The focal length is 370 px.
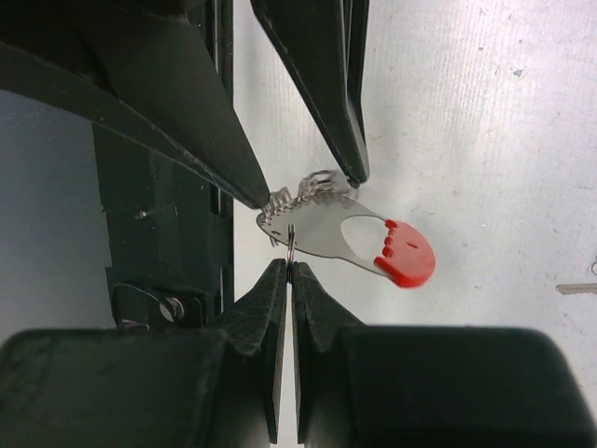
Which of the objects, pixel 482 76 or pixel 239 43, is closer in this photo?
pixel 482 76

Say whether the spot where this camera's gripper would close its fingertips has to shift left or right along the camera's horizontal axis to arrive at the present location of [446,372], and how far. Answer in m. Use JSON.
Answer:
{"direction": "right", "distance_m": 0.016}

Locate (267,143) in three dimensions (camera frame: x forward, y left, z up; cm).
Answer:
(32.6, 2.6, 7.0)

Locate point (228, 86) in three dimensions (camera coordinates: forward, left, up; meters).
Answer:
(0.323, 0.060, 0.120)

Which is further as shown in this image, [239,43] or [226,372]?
[239,43]

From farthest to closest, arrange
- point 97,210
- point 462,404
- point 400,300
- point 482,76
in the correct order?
point 97,210 → point 400,300 → point 482,76 → point 462,404

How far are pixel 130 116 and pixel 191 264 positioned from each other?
30.2cm

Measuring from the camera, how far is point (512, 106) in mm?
264

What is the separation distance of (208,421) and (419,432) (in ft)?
0.06

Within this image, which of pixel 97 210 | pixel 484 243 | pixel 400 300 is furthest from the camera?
pixel 97 210

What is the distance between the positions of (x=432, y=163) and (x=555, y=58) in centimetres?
10.5

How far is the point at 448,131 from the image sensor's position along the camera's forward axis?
281 mm

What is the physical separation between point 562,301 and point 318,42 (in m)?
0.31

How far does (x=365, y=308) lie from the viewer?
13.36 inches

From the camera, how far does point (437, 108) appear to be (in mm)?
279

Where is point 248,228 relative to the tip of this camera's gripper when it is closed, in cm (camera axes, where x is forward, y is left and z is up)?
(20.4, 4.3, 1.4)

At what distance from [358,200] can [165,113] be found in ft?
0.75

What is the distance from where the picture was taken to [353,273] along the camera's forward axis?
1.096ft

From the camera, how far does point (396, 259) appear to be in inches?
6.83

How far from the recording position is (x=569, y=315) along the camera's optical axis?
0.29 m

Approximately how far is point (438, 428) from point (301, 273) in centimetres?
9.6

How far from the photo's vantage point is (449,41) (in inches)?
10.43

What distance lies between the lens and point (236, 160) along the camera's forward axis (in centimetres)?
13.7

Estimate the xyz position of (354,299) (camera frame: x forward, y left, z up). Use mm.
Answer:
(341, -53, -71)

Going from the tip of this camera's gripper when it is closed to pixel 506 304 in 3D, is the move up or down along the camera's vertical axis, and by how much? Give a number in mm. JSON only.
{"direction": "down", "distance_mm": 49}

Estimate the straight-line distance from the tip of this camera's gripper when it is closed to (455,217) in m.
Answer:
0.20

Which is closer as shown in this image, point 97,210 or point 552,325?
point 552,325
